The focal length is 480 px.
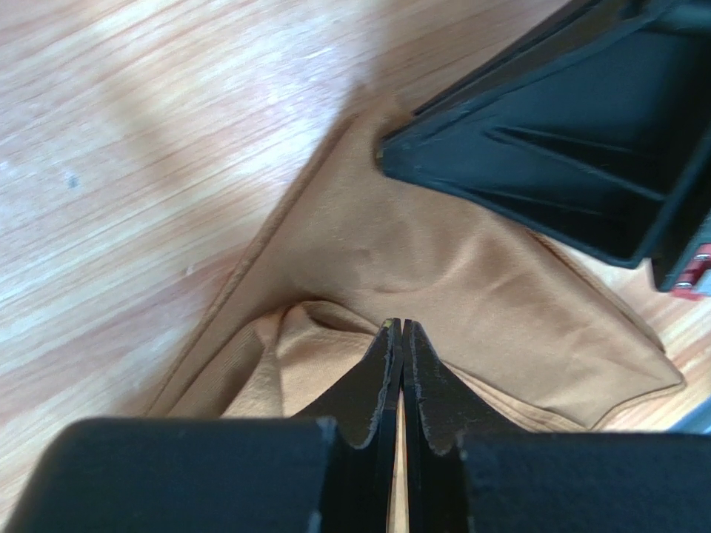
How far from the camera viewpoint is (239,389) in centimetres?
17.5

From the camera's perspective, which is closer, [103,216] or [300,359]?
[103,216]

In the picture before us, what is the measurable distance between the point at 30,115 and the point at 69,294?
4.9 centimetres

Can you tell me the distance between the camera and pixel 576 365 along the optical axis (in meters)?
0.248

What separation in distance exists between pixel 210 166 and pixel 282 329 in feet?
0.194

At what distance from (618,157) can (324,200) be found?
90 mm

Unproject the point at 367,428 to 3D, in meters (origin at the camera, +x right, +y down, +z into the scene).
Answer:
(0.002, 0.024, 0.072)

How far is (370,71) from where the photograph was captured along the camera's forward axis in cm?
15.1

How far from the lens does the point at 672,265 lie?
0.111 meters

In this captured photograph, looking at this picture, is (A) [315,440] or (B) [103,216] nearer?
(A) [315,440]

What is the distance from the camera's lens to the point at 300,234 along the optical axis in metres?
0.164

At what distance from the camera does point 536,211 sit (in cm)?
13.6

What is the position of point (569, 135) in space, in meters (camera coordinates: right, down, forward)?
(0.055, -0.034, 0.120)

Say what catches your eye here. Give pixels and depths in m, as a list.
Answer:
- napkin (469,277): 0.198 m

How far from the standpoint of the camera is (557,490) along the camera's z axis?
0.095 ft

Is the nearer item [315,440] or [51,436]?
[315,440]

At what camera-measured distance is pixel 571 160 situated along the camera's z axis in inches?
4.67

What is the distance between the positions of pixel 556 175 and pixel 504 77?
0.102 ft
